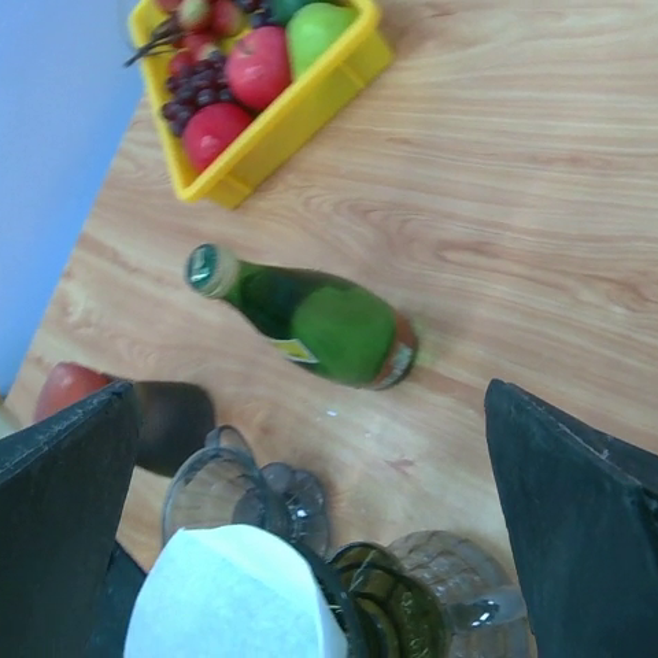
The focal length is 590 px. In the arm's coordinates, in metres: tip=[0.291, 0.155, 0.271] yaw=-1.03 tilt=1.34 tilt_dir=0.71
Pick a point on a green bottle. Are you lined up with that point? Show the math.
Green bottle: at (333, 328)
Where the gripper would land if lowered vertically: (565, 497)
Offset right in the image ≈ -0.095 m
Offset up in the image ≈ 0.098 m
Image right, in the arm's axes = (cos(yaw), sin(yaw)) = (cos(-1.03), sin(-1.03)) = (0.515, -0.857)
Image up, in the arm's axes = (-sin(yaw), cos(yaw)) = (0.857, 0.515)
Move = offset right × image right + offset up × image up = -0.095 × (0.515, -0.857) + 0.098 × (0.857, 0.515) = (0.035, 0.132) m
Goal = tip + move = (0.291, 0.155) + (0.035, 0.132) = (0.326, 0.287) m
Length of the move = √(0.035² + 0.132²) = 0.137 m
Lined up (within 0.02 m)? 0.137 ≥ 0.02, so no
